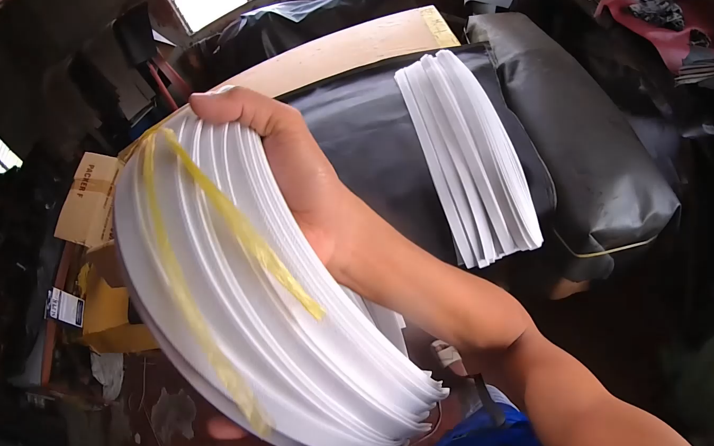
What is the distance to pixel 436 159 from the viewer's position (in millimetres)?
713

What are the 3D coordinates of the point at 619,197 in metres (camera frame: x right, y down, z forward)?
(0.579, -0.075, 0.555)

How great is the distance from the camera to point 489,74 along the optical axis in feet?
2.891

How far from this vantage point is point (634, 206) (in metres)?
0.547

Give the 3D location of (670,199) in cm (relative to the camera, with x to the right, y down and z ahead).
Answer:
(76.1, -8.6, 52.5)

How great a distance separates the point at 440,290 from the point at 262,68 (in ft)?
4.942

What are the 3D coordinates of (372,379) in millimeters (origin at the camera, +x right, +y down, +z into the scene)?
(7, 103, 199)

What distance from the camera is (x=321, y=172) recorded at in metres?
0.181

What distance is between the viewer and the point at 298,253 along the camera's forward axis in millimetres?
165

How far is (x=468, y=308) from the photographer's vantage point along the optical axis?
25.2 centimetres

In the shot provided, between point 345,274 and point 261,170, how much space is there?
85 mm

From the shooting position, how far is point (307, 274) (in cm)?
16.5

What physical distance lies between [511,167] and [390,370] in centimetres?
56.5

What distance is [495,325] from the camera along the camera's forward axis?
0.260m

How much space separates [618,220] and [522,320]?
51.0 cm

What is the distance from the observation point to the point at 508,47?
35.60 inches
